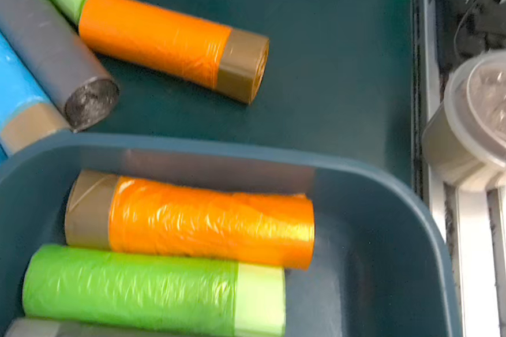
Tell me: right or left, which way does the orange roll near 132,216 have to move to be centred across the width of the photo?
right
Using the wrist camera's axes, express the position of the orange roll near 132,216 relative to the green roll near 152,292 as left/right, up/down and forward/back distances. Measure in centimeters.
left 1.4, up 3.7, forward 1.4
